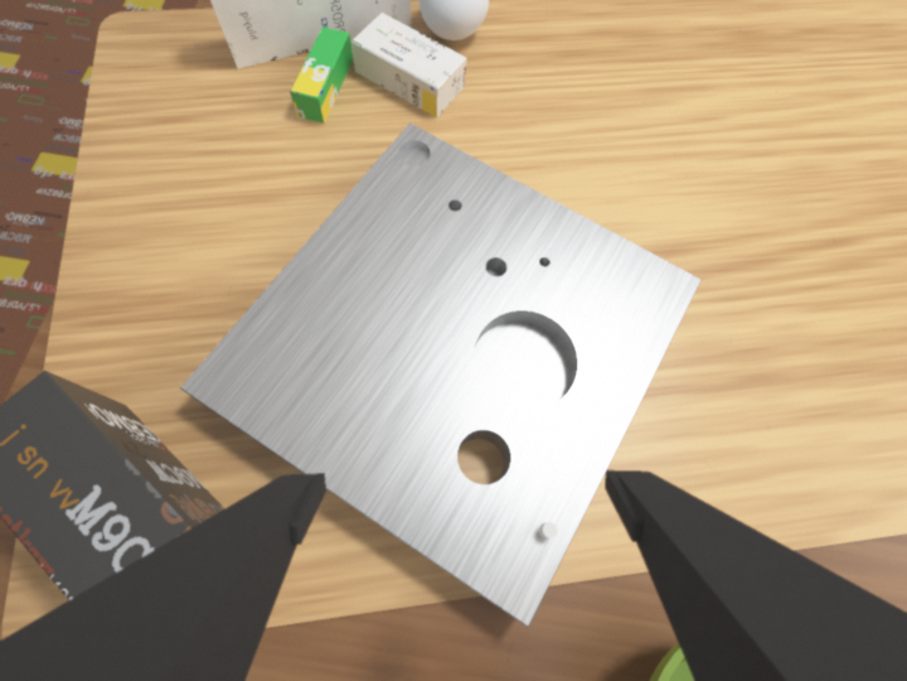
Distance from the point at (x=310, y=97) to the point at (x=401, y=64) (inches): 2.2
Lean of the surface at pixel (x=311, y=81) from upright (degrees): 90
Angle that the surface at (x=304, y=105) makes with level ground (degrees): 90
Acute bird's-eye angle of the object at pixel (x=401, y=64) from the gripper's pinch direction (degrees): 34
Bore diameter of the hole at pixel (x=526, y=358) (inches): 1.9
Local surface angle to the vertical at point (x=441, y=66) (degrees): 90
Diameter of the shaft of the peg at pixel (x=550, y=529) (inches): 0.2
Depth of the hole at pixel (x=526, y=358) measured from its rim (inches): 0.5
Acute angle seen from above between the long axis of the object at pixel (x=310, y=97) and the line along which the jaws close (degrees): 75
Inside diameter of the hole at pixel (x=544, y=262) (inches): 0.2
